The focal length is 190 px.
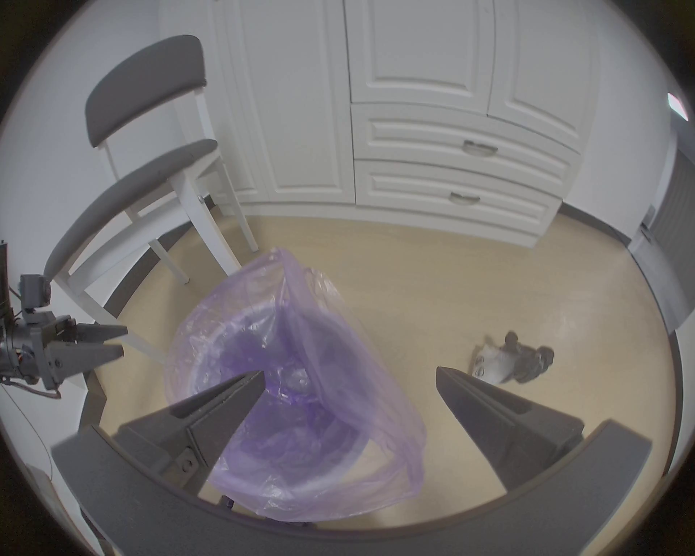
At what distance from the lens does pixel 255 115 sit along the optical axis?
49.4cm

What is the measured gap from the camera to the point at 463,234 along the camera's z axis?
27.02 inches

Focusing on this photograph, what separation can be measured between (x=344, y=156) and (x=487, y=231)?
62.1cm

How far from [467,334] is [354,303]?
1.033 ft

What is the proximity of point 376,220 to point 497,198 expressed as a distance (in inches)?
18.60

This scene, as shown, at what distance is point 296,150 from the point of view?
587mm

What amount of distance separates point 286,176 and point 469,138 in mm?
661

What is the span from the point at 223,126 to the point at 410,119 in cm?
70.1

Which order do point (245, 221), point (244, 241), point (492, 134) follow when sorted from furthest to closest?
point (244, 241) > point (245, 221) > point (492, 134)

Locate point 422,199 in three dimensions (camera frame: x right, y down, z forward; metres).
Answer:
(0.272, -0.289, 0.625)

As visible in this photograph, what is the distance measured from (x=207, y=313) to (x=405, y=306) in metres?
0.45

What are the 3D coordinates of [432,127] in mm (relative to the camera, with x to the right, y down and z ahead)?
(247, -442, 428)

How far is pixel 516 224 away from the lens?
55.9 centimetres

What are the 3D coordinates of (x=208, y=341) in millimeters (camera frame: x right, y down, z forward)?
(-173, 77, 194)

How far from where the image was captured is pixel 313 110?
466 millimetres

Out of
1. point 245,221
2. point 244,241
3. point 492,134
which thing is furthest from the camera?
point 244,241

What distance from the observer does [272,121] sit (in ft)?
1.67

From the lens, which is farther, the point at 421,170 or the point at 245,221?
the point at 245,221

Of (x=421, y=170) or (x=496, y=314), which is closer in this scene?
(x=496, y=314)

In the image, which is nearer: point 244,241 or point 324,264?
point 324,264

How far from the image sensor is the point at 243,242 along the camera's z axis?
0.75m

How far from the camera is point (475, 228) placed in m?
0.65

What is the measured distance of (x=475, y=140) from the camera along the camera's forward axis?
41.1cm
